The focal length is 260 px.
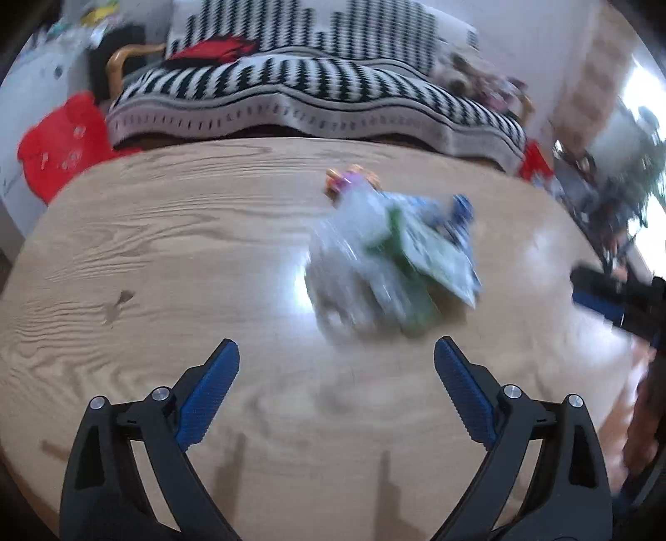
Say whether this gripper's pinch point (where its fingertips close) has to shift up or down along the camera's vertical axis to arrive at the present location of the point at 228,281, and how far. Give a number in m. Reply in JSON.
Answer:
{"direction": "up", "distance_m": 0.025}

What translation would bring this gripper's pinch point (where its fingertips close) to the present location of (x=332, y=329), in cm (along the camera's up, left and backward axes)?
(-1.2, 0.1, -6.5)

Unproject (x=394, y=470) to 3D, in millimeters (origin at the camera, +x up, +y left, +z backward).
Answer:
(-142, -43, -136)

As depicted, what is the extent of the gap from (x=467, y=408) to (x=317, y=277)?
0.547 feet

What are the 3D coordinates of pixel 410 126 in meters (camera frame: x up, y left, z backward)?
(0.467, -0.250, -0.718)

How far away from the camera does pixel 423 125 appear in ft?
2.33

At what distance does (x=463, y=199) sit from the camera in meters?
0.27

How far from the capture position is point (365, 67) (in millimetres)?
714

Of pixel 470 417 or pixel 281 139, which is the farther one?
pixel 281 139

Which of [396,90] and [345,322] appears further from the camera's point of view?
[396,90]

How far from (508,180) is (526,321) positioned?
0.37 metres

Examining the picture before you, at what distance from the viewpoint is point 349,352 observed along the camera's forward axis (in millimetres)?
187

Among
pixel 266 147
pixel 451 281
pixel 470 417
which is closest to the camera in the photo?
pixel 470 417

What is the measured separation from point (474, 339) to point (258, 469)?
0.21 metres

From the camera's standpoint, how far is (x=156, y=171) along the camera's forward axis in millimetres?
282

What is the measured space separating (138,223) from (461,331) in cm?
35.8

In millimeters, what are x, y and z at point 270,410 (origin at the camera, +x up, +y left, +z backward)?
(-97, 43, -152)

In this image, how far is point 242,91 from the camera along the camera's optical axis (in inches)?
22.16

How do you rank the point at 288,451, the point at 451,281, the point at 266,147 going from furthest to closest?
the point at 266,147
the point at 451,281
the point at 288,451

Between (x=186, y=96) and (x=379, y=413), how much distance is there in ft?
2.78

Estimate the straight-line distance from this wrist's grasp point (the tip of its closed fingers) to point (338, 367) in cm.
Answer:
6.1

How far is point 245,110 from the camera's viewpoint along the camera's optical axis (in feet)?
1.98

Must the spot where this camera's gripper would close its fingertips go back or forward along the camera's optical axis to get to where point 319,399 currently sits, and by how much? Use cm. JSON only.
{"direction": "forward", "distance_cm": 3.2}

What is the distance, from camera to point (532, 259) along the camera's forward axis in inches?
11.70

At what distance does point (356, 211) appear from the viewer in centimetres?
19.4

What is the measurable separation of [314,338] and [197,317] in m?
0.10

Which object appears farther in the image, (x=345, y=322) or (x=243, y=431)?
(x=345, y=322)
